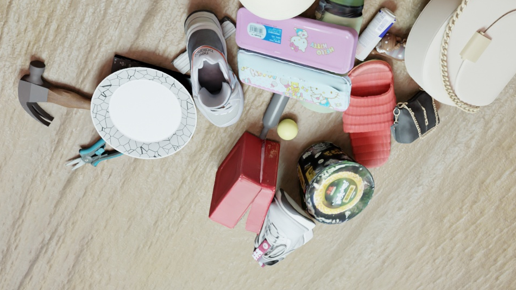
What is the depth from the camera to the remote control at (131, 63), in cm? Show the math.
Opposite edges: (111, 64), (191, 85)
True span across the line of sight ≈ 14.9 cm
Span in the image = √((191 - 111)² + (85 - 64)²) = 83 px
Focal length ≈ 500 px
Depth = focal length × true span / span in the image = 500 × 14.9 / 83 = 89.8 cm
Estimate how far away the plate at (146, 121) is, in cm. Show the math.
Opposite edges: (90, 112), (197, 112)
True span across the line of sight ≈ 19.5 cm
Span in the image = 197 - 90 = 107 px
Depth = focal length × true span / span in the image = 500 × 19.5 / 107 = 91.1 cm
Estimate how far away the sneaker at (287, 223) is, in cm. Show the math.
Opposite edges: (300, 207), (252, 256)
True span across the line of sight ≈ 13.4 cm
Span in the image = √((300 - 252)² + (256 - 207)²) = 69 px
Depth = focal length × true span / span in the image = 500 × 13.4 / 69 = 97.1 cm
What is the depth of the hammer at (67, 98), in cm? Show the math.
Opposite edges: (18, 92), (189, 83)
True span across the line of sight ≈ 32.1 cm
Span in the image = √((189 - 18)² + (92 - 83)²) = 171 px
Depth = focal length × true span / span in the image = 500 × 32.1 / 171 = 93.9 cm
